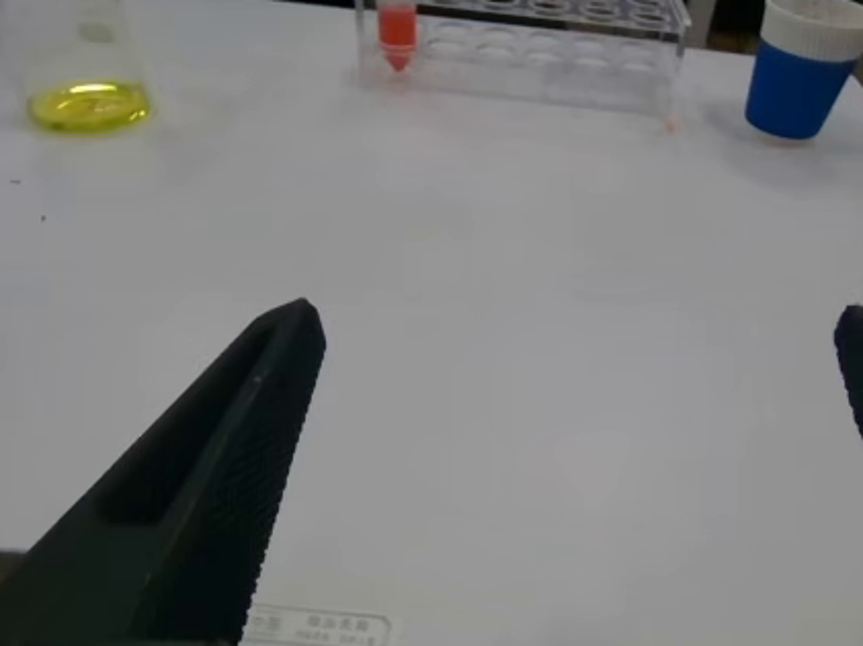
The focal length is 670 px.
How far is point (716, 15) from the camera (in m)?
2.84
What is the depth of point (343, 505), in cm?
25.0
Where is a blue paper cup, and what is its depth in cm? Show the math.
Pixel: (818, 27)
Edges: (757, 57), (850, 74)
Size in pixels = sqrt((850 - 757)^2 + (74 - 57)^2) = 95 px
Physical size: about 6.4 cm
Distance = focal length * physical size / size in pixels = 670 * 6.4 / 95 = 45.1 cm
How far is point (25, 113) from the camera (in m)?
0.43
